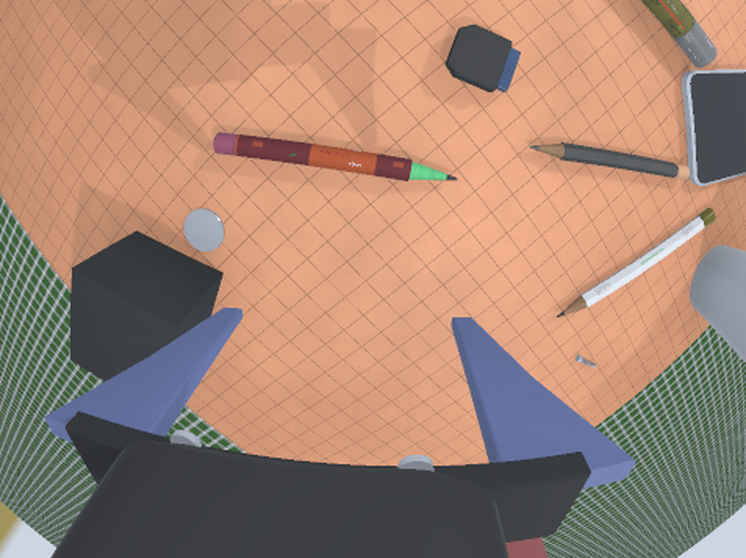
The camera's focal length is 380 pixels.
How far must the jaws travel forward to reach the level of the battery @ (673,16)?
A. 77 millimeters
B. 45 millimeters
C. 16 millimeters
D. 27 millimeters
A.

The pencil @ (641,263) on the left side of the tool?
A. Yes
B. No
B.

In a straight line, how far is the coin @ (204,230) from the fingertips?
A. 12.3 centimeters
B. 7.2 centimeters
A.

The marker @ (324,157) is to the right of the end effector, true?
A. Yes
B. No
B.

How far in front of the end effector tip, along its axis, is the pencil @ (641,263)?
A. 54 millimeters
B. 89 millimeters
B.

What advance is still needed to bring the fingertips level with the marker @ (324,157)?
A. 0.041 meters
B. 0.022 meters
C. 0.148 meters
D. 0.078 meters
D.

